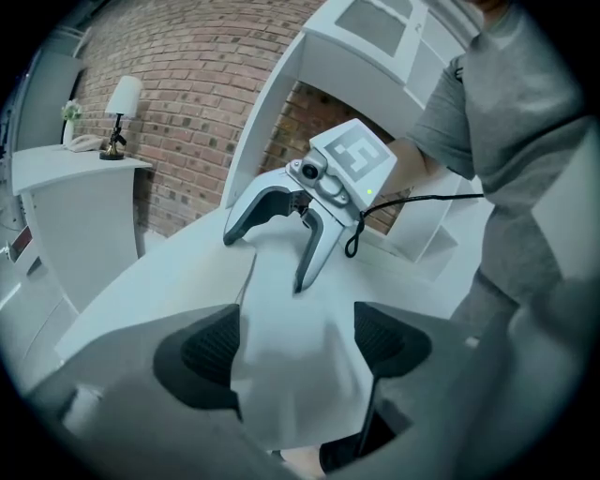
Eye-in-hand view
By my estimate, the spot at column 219, row 209 is 31.9cm from the camera.
The camera's distance to the spot at column 417, row 231 comes out to 51.8cm.
Of the spot at column 296, row 201 and the spot at column 402, row 252, the camera is closer to the spot at column 296, row 201.
With the spot at column 323, row 257 set to zero depth, the spot at column 268, row 135 sits at 28.7cm.
